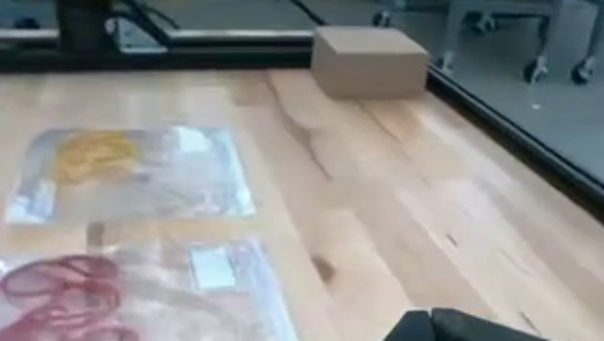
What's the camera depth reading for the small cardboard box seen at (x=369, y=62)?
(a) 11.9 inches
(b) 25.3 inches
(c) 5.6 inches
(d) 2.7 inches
(b)
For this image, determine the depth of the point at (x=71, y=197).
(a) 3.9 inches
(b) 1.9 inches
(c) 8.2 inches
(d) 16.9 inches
(d)
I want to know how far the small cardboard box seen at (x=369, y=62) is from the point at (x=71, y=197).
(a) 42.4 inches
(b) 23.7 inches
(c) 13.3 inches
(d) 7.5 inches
(c)
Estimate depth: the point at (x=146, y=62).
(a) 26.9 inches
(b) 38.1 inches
(a)
